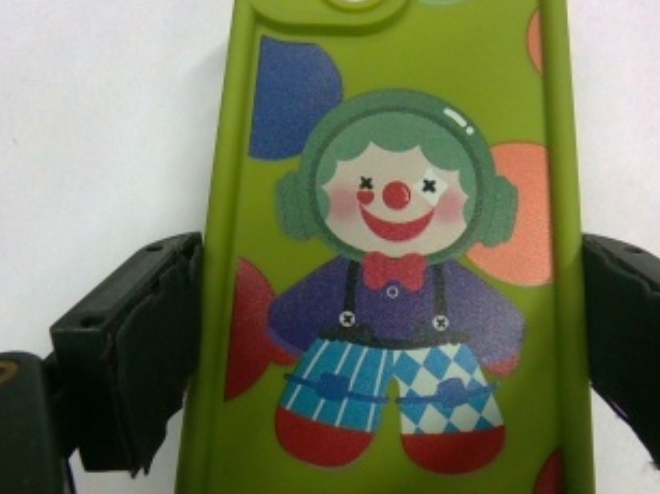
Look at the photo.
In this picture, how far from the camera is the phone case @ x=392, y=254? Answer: Depth: 86 mm.
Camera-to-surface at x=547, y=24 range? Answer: 93 mm from the camera.
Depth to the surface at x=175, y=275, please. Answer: The camera is 78 mm from the surface at x=175, y=275.
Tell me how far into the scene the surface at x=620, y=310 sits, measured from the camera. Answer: Depth: 72 mm.
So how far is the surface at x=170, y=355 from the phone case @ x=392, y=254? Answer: They're about 42 mm apart.
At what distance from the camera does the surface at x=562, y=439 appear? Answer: Close to 79 mm.
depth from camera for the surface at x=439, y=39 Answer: Roughly 96 mm.
